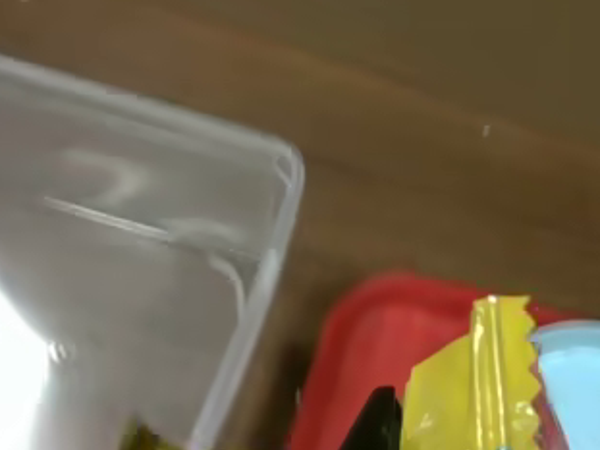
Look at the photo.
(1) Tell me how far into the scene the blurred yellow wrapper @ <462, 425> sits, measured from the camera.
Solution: 6.8 centimetres.
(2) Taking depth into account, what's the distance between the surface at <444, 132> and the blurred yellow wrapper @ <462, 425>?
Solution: 39.8 centimetres.
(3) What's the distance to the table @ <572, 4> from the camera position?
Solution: 37.0 centimetres.
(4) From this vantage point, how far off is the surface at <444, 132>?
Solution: 44.5 centimetres.
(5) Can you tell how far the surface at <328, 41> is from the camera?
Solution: 46.2 centimetres.
